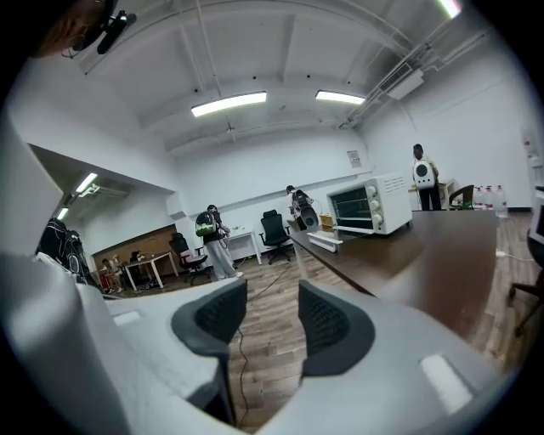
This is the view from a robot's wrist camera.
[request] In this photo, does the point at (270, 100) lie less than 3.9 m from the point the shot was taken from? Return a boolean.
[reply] True
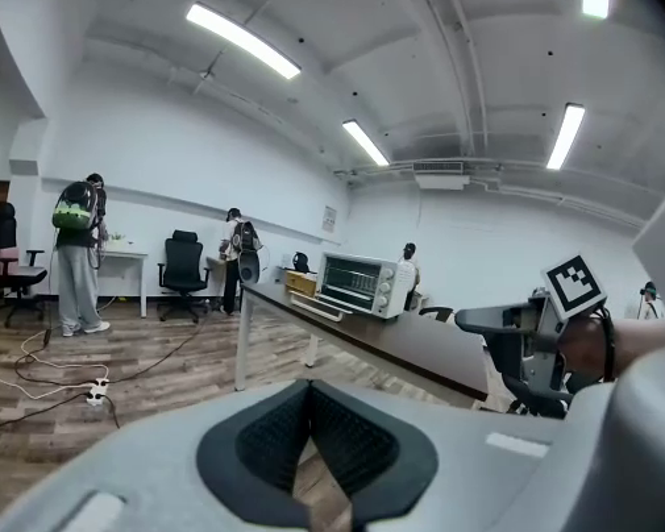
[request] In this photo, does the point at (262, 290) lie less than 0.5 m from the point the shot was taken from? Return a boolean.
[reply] False
